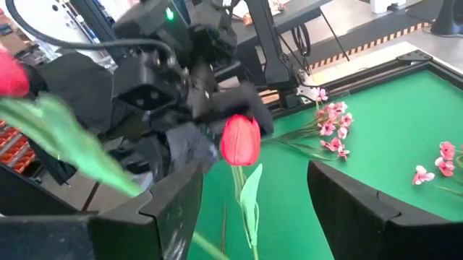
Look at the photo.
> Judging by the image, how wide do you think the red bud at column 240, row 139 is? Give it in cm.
3.4cm
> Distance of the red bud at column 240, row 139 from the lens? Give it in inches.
7.8in
